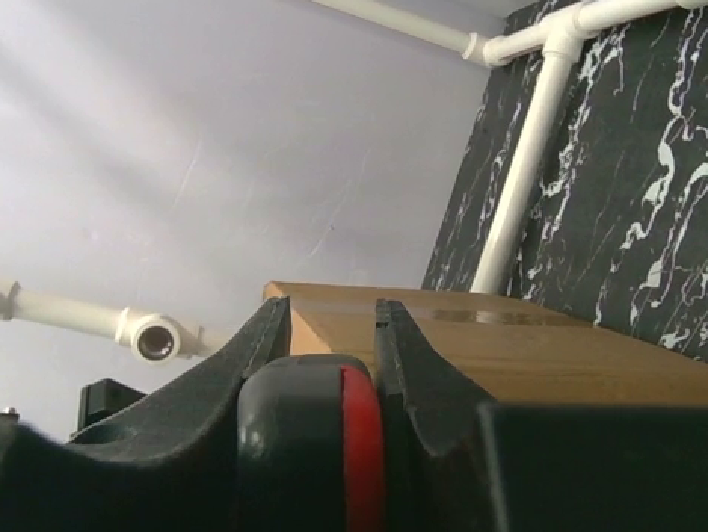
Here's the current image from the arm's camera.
<question>How much extra depth does the point at (364,224) have over the point at (535,292) (centimetres)? A rough figure will do.</question>
<answer>30 cm</answer>
<question>I'm checking: the point at (174,395) further than 20 cm from the camera?</question>
<answer>no</answer>
<question>what's the real distance the point at (657,238) to the point at (174,395)
Report lengths in centimetres. A rough figure will do.</question>
<answer>41 cm</answer>
<question>Range to the point at (657,238) (centimetres)? A rough figure will do.</question>
<answer>43 cm</answer>
<question>Which object has the greater depth, the point at (277,83) or the point at (394,333)?</question>
<answer>the point at (277,83)</answer>
<question>Give me the range from the camera to the point at (21,167). Report lengths in centimetres. A rough figure will do.</question>
<answer>78 cm</answer>
